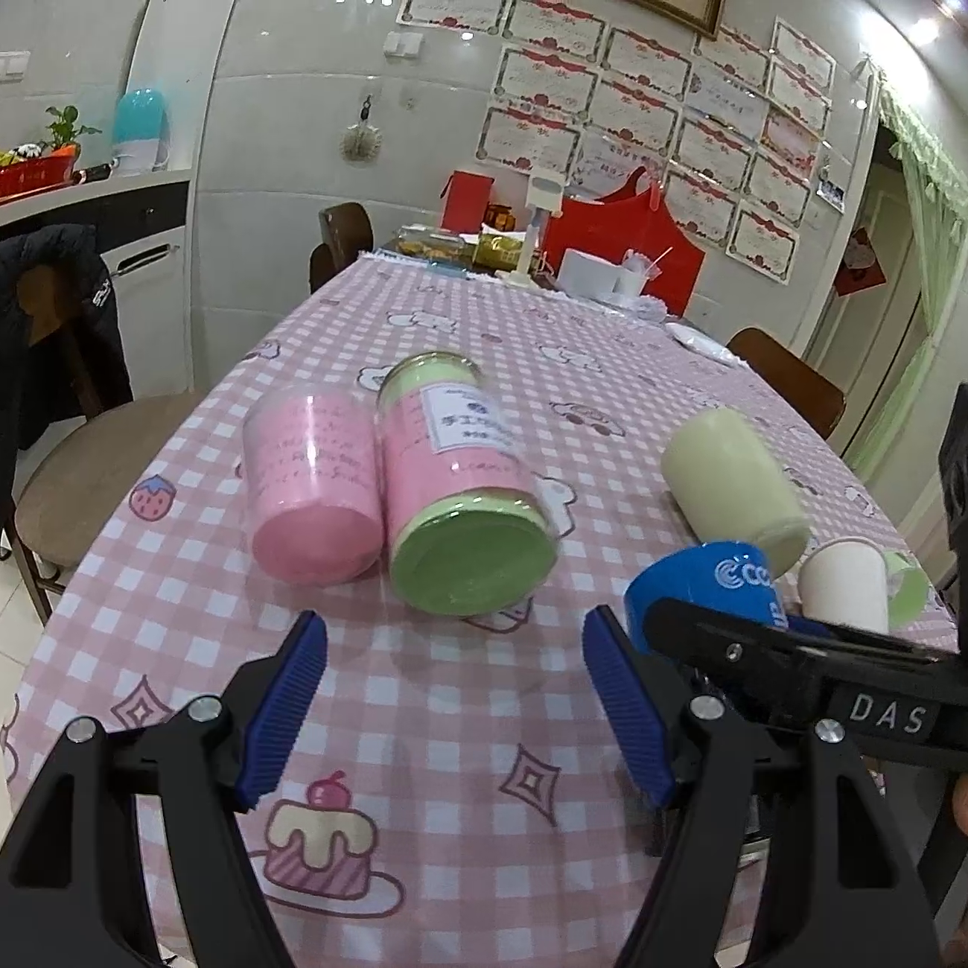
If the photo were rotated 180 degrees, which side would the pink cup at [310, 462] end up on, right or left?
right
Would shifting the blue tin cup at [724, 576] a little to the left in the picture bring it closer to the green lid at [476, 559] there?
yes
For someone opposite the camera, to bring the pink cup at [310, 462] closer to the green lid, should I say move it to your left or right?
left
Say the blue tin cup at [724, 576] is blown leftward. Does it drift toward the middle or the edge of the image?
the middle
